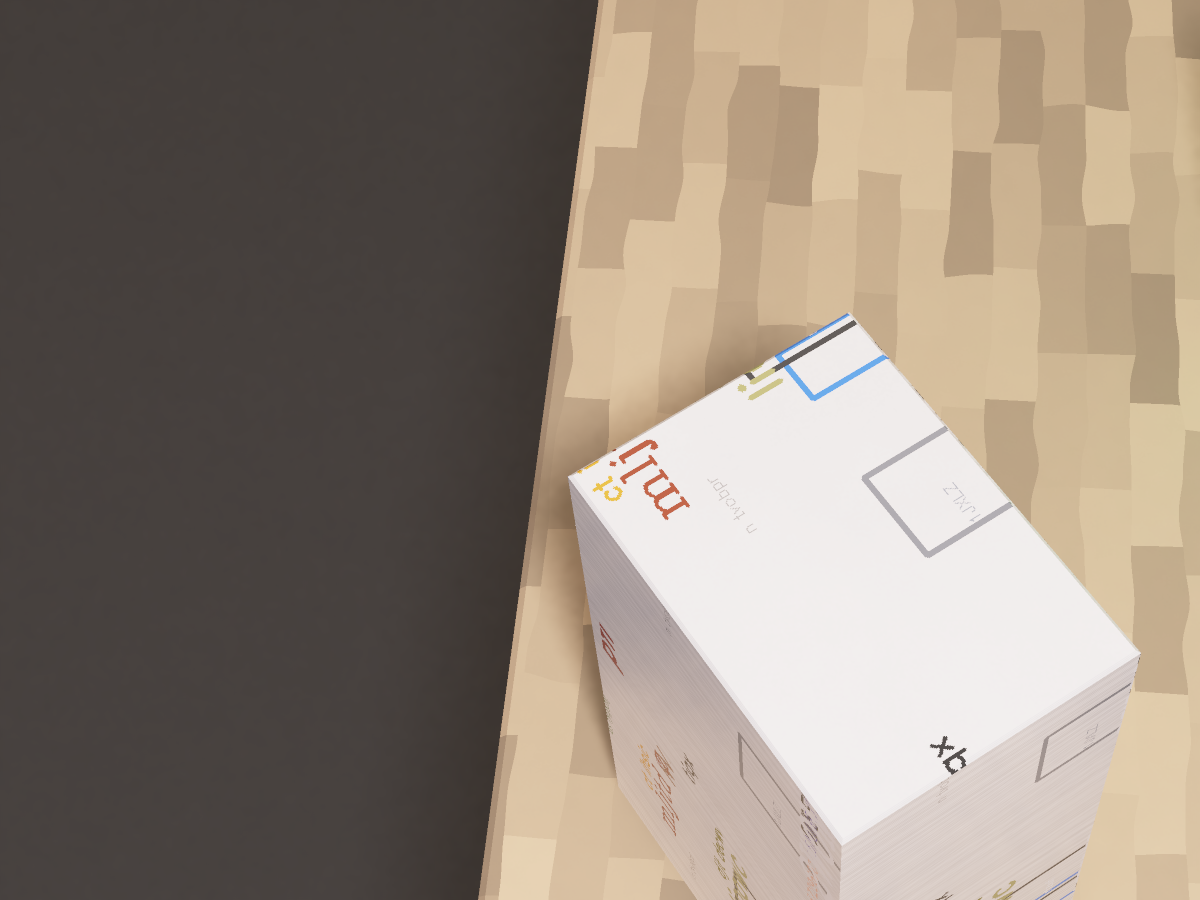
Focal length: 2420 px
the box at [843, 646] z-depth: 46 cm.
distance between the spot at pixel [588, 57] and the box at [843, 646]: 120 cm.
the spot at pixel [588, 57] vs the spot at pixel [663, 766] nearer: The spot at pixel [663, 766].
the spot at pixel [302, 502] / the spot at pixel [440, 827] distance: 23 cm.
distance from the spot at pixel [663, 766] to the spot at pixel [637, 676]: 4 cm.
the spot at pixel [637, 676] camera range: 53 cm.
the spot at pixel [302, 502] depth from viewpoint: 146 cm.
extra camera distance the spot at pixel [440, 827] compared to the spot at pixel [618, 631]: 83 cm.
